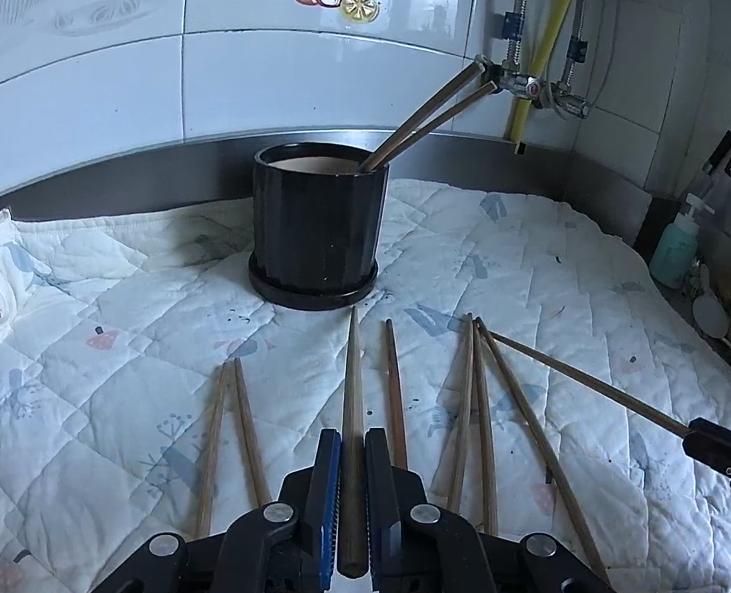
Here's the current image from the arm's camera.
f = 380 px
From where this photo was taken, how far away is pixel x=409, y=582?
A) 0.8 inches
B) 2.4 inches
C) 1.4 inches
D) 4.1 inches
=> B
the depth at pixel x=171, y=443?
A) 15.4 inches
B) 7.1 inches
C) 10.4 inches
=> B
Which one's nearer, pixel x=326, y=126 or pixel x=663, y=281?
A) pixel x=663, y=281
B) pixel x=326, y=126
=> B
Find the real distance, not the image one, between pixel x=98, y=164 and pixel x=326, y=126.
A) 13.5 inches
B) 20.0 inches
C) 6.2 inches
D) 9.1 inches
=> D
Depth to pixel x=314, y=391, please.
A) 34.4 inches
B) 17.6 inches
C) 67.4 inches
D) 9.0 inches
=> D
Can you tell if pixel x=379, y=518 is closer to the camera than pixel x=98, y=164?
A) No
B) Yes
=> B
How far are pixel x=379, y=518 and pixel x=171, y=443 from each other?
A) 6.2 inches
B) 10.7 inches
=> A
